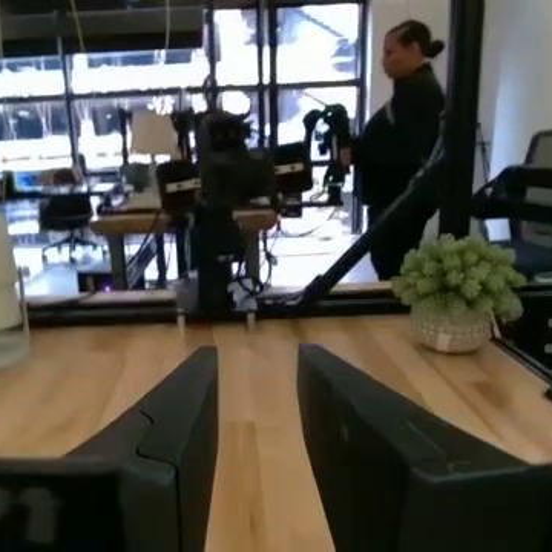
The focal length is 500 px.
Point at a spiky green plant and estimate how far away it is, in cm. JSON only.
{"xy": [460, 278], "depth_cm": 57.4}
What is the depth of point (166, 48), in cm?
404.5
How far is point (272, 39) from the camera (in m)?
4.024
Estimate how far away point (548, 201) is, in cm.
87.5
